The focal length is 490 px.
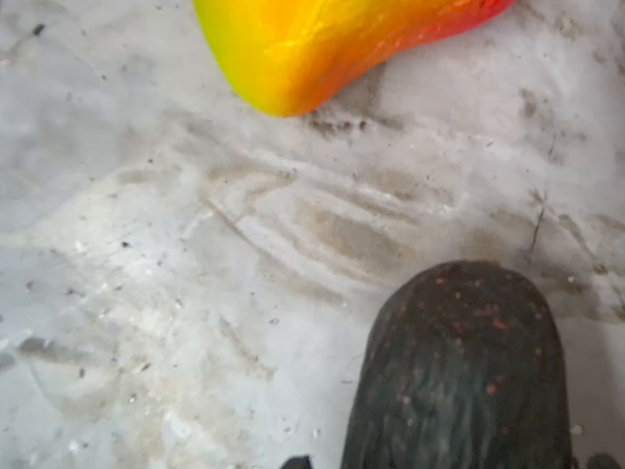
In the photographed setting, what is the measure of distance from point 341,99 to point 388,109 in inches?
0.47

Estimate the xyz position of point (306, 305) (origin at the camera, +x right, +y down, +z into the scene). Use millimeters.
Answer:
(0, 16, 128)

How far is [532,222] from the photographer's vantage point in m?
0.117

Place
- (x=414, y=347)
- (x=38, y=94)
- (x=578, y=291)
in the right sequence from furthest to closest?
(x=38, y=94) > (x=578, y=291) > (x=414, y=347)

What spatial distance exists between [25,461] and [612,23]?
0.581ft

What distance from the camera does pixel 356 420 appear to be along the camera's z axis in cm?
9.7

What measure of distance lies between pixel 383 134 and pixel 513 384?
0.066m

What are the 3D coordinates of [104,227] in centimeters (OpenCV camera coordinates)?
(-4.7, -0.2, 13.7)

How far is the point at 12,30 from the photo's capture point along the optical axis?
0.140 meters

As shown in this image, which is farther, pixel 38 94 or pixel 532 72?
pixel 38 94

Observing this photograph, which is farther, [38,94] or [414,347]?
[38,94]

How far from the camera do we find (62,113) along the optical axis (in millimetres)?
138

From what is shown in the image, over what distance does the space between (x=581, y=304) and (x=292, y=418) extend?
0.256ft

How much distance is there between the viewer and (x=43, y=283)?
140mm

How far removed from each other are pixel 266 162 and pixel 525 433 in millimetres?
84

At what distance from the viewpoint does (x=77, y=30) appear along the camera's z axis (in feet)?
0.450

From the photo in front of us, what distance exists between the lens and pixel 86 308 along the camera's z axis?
0.453 feet

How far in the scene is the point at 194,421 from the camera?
0.439ft

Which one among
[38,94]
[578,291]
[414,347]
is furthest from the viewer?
[38,94]

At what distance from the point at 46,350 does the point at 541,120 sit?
132 millimetres

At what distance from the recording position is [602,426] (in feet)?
0.377

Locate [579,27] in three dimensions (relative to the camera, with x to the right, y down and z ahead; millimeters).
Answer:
(70, -52, 114)
